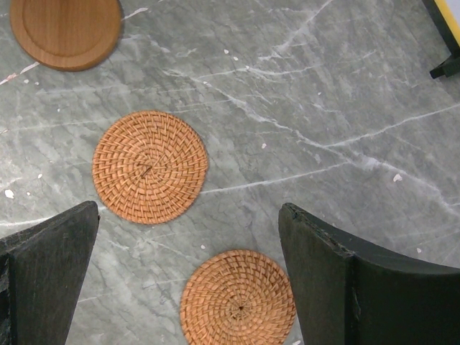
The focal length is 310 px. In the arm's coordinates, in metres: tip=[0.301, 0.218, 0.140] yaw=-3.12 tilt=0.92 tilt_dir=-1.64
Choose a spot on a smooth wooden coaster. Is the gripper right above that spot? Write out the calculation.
Smooth wooden coaster: at (65, 30)
Spot straight below the gripper: (176, 198)
Error right in the picture ≈ -0.095 m
Error up in the picture ≈ 0.143 m
Picture right, in the arm's axes = (cos(yaw), sin(yaw)) = (cos(-3.12), sin(-3.12)) = (-1.000, -0.022)
Picture up, in the arm's axes = (-sin(yaw), cos(yaw)) = (0.022, -1.000)
Move = error right × picture right + error up × picture up = -0.095 × (-1.000, -0.022) + 0.143 × (0.022, -1.000) = (0.098, -0.141) m
Target = tip + move = (0.301, 0.218) + (0.098, -0.141) = (0.399, 0.077) m
Length of the move = √(0.098² + (-0.141)²) = 0.172 m
Lined up (within 0.02 m)? 0.172 ≥ 0.02, so no
